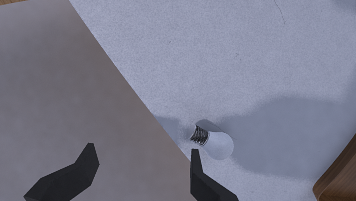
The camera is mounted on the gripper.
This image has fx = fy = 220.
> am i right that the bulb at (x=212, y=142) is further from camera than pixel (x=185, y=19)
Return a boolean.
true
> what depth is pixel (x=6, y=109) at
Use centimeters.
29.9 centimeters
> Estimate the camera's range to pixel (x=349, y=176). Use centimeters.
21.7 centimeters
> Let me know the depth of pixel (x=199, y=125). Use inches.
7.2 inches
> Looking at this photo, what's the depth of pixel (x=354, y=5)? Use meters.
0.125 meters
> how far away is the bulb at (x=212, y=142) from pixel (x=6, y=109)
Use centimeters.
35.6 centimeters
